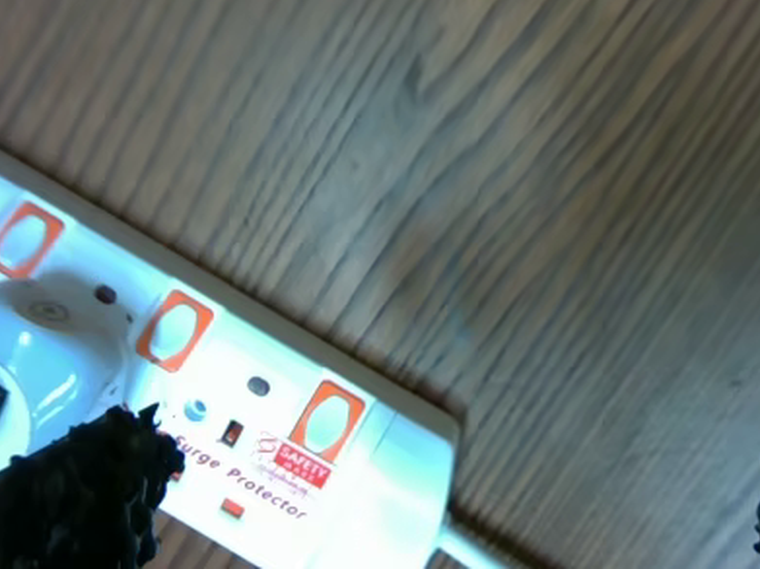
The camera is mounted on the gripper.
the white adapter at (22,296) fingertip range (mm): 143
